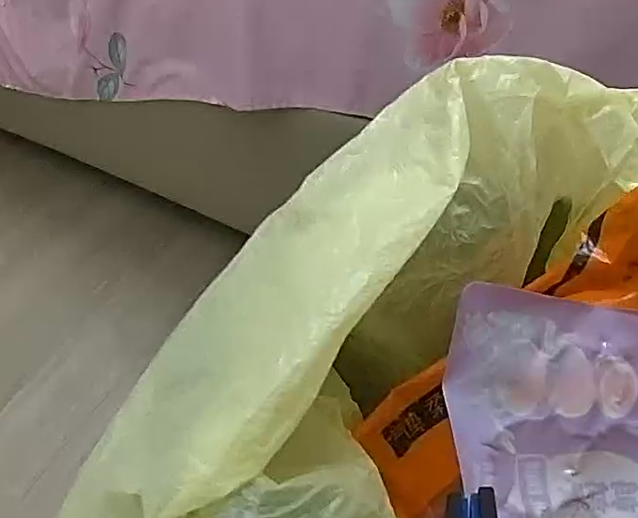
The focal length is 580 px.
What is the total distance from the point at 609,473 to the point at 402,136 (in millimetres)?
104

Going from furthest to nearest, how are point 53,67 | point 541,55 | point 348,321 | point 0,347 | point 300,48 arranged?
1. point 53,67
2. point 0,347
3. point 300,48
4. point 541,55
5. point 348,321

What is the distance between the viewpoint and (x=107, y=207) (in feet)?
3.263

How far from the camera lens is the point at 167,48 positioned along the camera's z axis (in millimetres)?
729

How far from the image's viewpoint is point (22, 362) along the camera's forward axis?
771 millimetres

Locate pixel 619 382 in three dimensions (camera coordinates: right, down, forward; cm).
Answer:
(7.8, 3.1, 13.3)

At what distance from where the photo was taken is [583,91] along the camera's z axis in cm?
16.4

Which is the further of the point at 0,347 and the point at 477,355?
the point at 0,347

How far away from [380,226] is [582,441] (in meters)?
0.074

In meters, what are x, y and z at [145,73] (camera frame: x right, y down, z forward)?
(-0.256, -0.269, 0.775)

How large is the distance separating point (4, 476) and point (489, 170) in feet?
2.427

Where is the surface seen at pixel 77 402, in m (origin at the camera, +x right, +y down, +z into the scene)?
(-0.339, 0.175, 0.726)

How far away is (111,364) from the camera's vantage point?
0.768 m

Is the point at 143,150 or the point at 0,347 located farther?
the point at 143,150

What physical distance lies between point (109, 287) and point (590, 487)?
2.762ft

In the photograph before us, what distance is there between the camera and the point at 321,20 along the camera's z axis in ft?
1.914

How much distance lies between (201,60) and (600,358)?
676 millimetres

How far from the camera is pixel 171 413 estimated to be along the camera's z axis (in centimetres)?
12.4

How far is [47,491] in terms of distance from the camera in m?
0.632

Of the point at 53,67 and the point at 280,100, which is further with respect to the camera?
the point at 53,67

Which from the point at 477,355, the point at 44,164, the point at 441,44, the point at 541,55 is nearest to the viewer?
the point at 477,355

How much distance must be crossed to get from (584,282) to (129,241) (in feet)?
2.865

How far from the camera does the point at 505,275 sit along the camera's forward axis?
170mm
